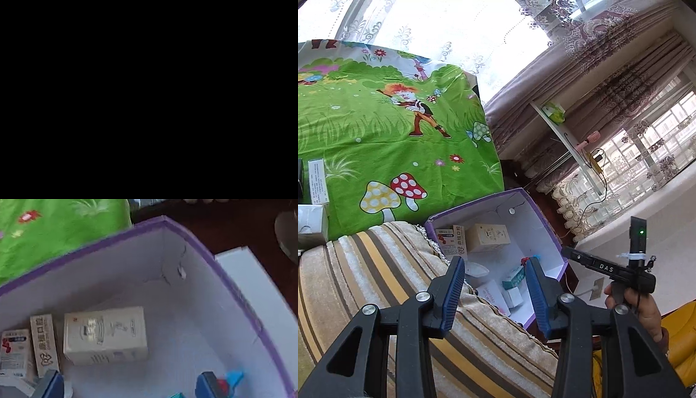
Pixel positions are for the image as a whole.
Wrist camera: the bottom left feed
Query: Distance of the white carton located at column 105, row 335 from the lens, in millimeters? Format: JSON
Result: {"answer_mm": 299}
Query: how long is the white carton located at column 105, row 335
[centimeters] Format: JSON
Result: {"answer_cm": 9.5}
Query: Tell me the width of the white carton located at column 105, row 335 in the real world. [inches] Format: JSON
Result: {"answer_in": 2.5}
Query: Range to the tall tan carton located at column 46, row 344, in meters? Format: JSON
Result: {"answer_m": 0.325}
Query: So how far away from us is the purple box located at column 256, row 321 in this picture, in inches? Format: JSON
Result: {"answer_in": 8.8}
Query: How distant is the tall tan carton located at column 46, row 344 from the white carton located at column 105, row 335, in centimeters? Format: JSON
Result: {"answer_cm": 8.5}
